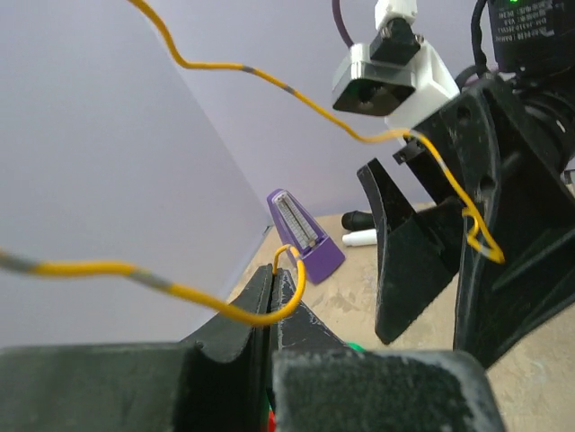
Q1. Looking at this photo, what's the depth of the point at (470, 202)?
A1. about 156 millimeters

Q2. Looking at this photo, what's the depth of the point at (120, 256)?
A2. about 696 millimeters

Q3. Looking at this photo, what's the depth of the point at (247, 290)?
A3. about 115 millimeters

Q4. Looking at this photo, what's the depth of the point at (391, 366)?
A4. about 33 millimeters

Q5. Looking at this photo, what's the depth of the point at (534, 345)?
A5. about 457 millimeters

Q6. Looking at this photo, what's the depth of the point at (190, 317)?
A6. about 809 millimeters

